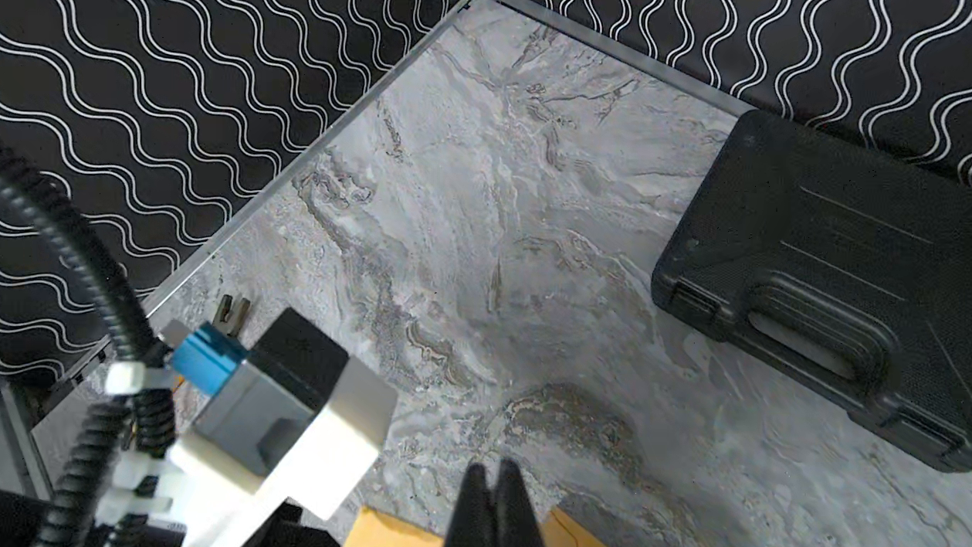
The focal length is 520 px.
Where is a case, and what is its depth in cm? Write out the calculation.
Location: (854, 283)
Endpoints: (817, 392), (900, 161)
Apparent size = sqrt((900 - 817)^2 + (392 - 161)^2) = 245 px
Physical size: about 18.9 cm
Distance from the camera = focal length * physical size / apparent size = 520 * 18.9 / 245 = 40.1 cm
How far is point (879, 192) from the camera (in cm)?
41.3
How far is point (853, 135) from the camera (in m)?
0.514
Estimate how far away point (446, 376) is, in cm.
47.6
